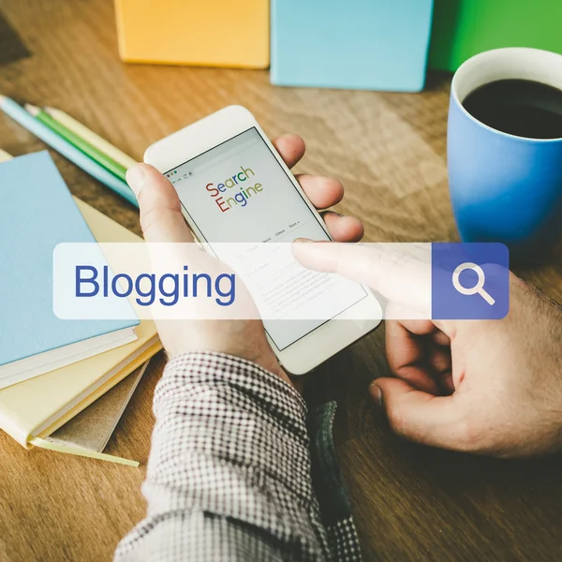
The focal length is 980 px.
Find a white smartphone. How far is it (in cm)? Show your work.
Pixel: (257, 213)
Endpoints: (193, 125), (343, 347)
Span in the image = sqrt((343 - 193)^2 + (347 - 125)^2) = 268 px
Physical span ≈ 13.9 cm
Depth = focal length * physical span / span in the image = 980 * 13.9 / 268 = 50.8 cm
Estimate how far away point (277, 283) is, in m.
0.494
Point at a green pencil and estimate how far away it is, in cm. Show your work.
Pixel: (78, 141)
Endpoints: (25, 104), (125, 180)
Span in the image = sqrt((125 - 25)^2 + (180 - 104)^2) = 126 px
Physical span ≈ 7.2 cm
Depth = focal length * physical span / span in the image = 980 * 7.2 / 126 = 56.0 cm
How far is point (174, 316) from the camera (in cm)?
46.1
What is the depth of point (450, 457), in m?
0.462
